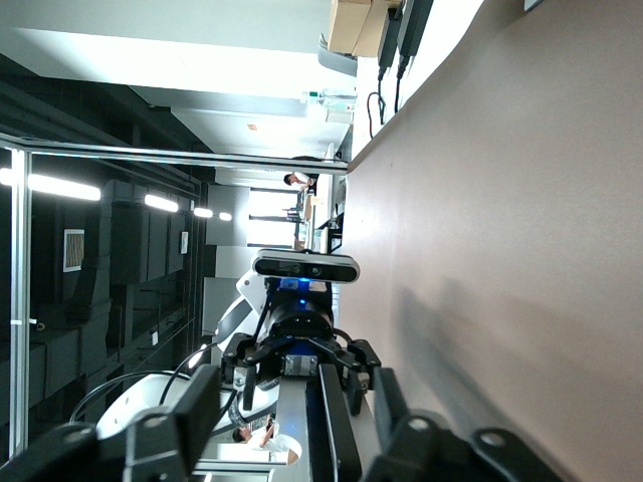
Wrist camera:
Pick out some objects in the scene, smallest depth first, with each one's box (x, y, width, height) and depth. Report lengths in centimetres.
- black power adapter: [397, 0, 36, 58], 68.2 cm
- black power adapter: [378, 8, 23, 72], 88.3 cm
- cardboard box: [352, 0, 49, 57], 103.2 cm

